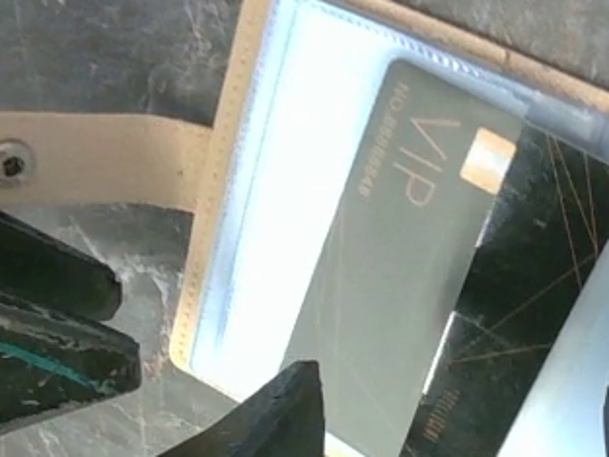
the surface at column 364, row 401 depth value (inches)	7.4
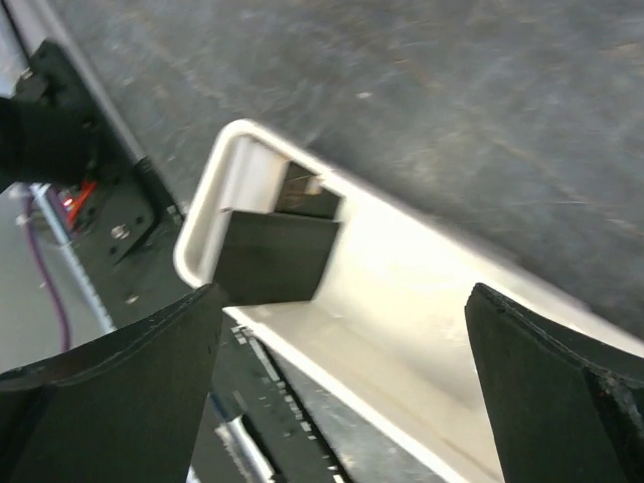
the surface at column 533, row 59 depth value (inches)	8.7
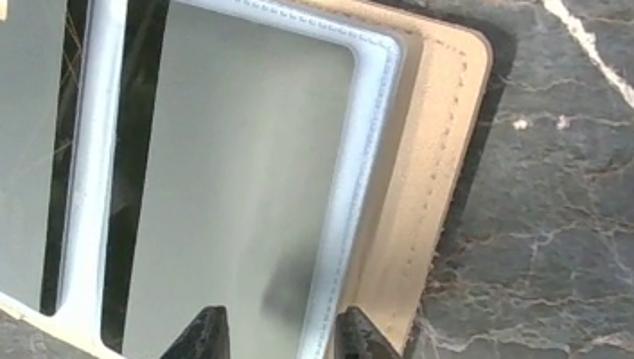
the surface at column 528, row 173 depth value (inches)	5.6
